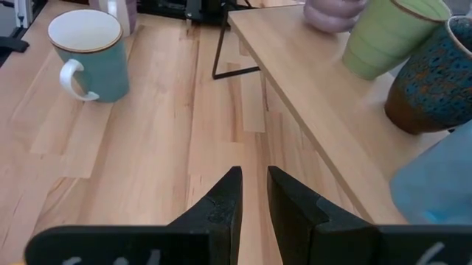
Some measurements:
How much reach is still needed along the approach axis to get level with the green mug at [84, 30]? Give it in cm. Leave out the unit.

26.7

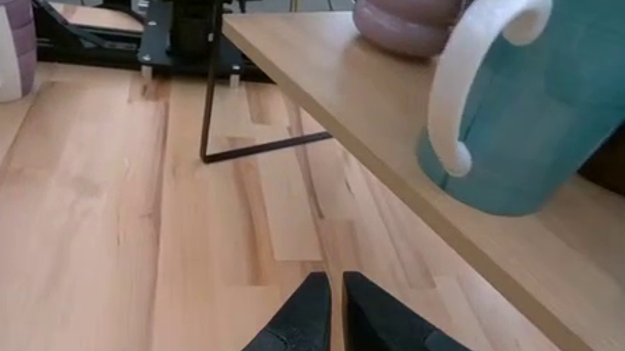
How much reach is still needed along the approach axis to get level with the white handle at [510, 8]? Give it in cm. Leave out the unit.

7.7

